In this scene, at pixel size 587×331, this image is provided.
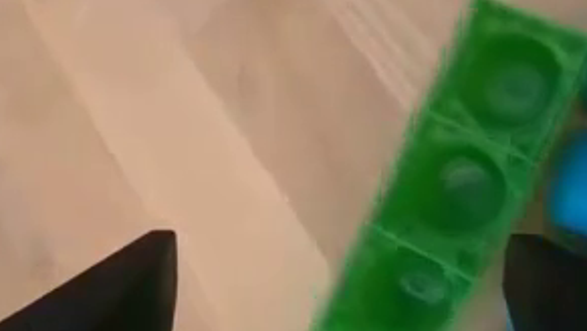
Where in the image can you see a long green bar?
(448, 247)

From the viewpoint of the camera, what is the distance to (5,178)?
262 mm

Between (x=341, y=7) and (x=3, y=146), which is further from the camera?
(x=3, y=146)

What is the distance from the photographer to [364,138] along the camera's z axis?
209 millimetres

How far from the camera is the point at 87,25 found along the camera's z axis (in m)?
0.247

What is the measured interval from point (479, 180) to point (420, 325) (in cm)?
4.0

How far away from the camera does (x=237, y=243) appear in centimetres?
22.6

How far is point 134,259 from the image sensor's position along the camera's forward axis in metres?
0.093

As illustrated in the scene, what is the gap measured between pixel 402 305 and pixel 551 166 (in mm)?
61

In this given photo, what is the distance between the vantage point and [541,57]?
0.513ft

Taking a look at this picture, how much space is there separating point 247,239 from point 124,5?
3.87 inches

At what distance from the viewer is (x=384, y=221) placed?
0.547 ft

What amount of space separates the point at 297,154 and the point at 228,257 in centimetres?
4.4

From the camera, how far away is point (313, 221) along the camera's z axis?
0.215 meters

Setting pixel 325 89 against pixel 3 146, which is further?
pixel 3 146

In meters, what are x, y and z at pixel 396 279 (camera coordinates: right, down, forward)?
(0.027, 0.029, 0.170)

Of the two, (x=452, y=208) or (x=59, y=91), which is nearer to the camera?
(x=452, y=208)

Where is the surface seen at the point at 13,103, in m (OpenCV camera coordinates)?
(-0.113, -0.025, 0.261)
